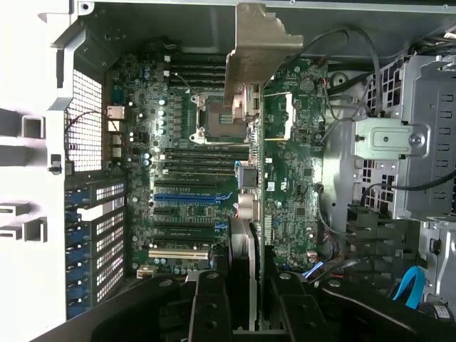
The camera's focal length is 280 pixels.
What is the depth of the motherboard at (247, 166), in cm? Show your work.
Actual size ≈ 29.0 cm
Edges: (122, 165), (321, 168)
Size in the image = √((321 − 122)² + (168 − 165)²) = 199 px
Distance = focal length × actual size / size in the image = 280 × 29.0 / 199 = 40.8 cm
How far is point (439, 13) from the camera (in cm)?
26.8
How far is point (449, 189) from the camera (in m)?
0.333
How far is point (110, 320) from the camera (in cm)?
7.9
